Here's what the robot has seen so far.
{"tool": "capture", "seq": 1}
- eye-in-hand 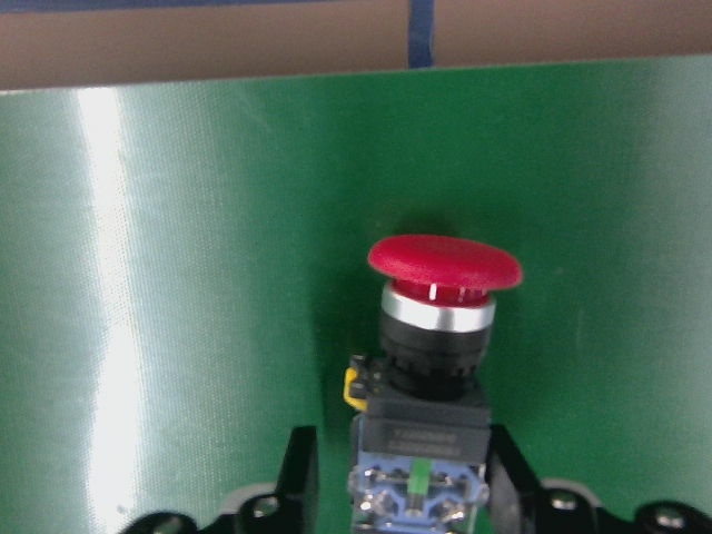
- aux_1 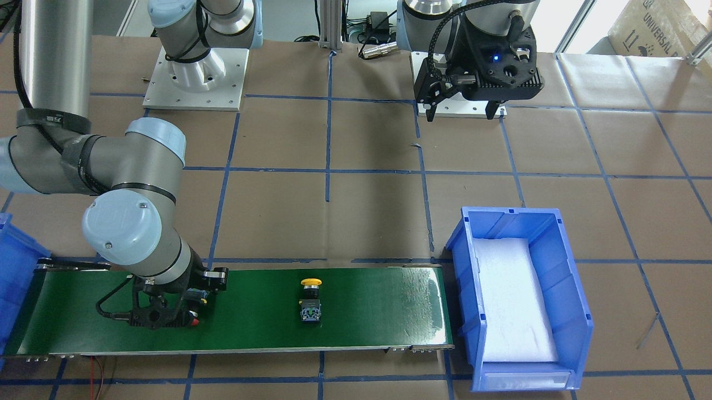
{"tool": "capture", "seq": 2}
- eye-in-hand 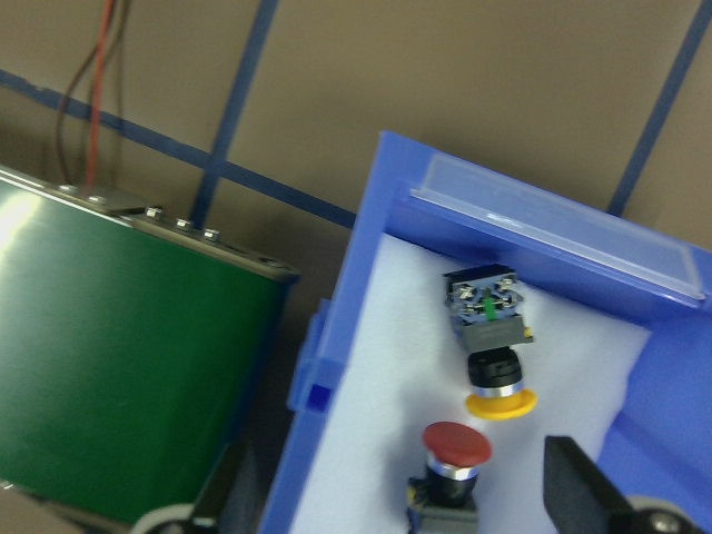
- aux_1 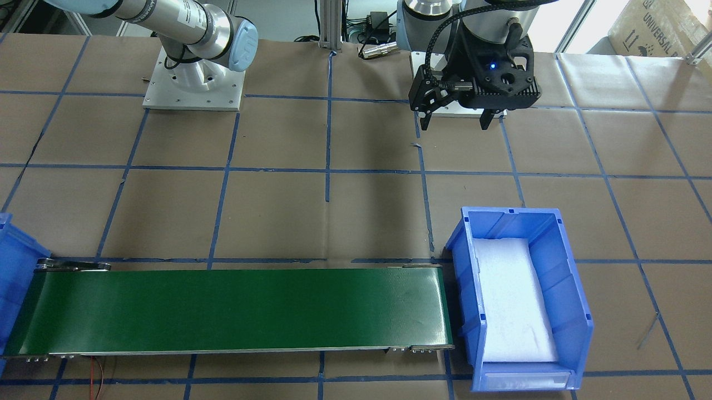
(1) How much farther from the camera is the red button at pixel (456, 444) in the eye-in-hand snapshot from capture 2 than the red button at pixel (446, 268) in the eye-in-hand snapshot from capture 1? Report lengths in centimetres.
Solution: 15.3 cm
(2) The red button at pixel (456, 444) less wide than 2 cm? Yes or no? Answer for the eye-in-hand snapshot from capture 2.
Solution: no
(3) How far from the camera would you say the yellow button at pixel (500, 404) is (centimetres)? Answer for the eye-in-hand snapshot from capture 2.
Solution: around 28.5 cm
